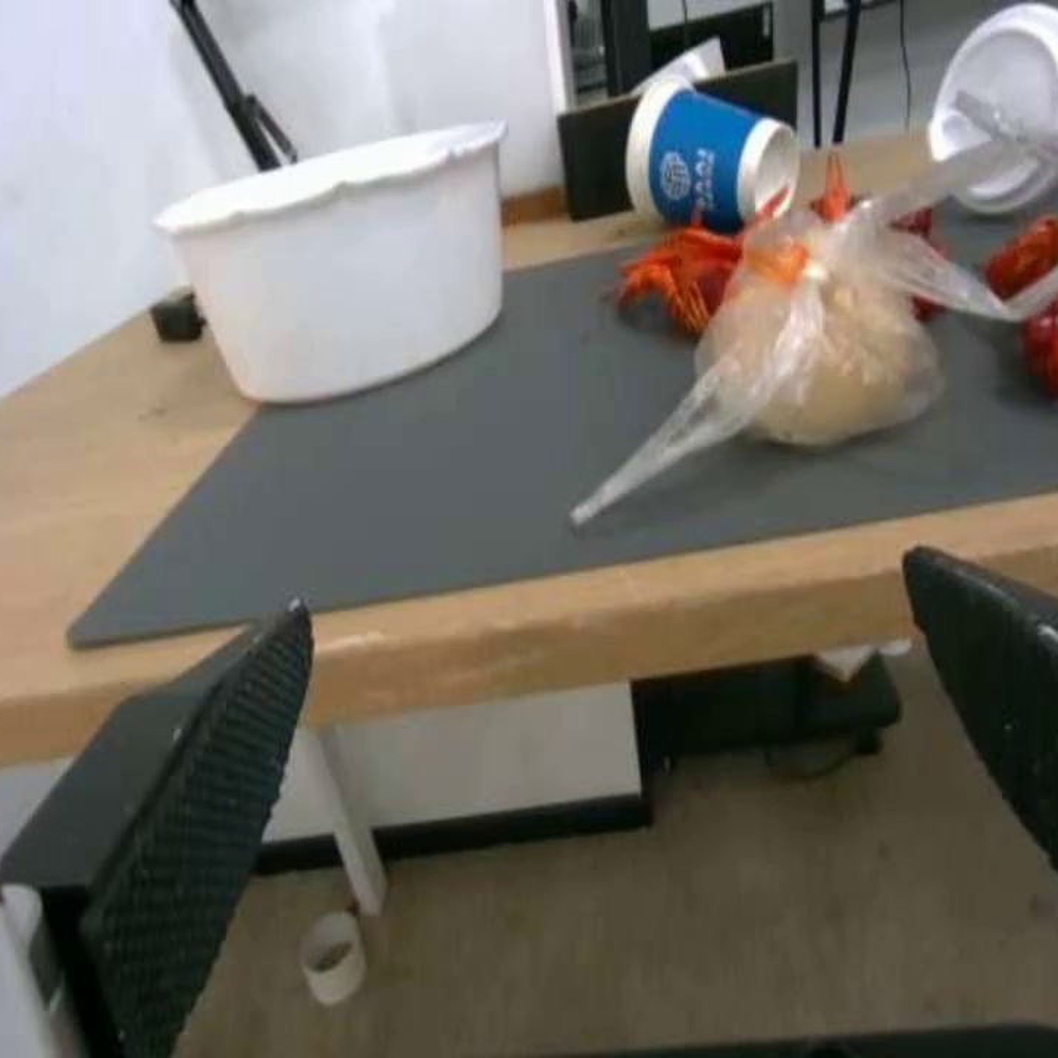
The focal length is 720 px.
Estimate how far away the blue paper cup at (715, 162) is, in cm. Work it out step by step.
True size ≈ 13.3 cm
Opposite edges: (629, 134), (793, 189)
Size in pixels = sqrt((793 - 629)^2 + (189 - 134)^2) = 173 px
Depth = focal length * true size / size in pixels = 720 * 13.3 / 173 = 55.4 cm
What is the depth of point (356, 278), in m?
0.399
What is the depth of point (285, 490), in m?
0.345
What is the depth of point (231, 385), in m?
0.507
